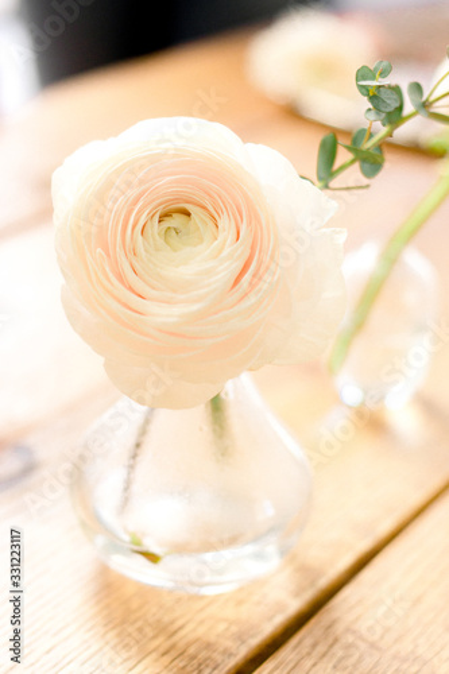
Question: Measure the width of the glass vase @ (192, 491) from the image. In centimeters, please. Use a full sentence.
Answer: To fit around the glass vase @ (192, 491), the fingers should spread 8.1cm.

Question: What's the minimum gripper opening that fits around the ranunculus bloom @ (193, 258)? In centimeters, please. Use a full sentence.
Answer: To grasp the ranunculus bloom @ (193, 258), the gripper must open about 8.0cm.

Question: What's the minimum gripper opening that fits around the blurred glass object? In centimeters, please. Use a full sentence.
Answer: A grasp on the blurred glass object requires a jaw opening of about 4.6cm.

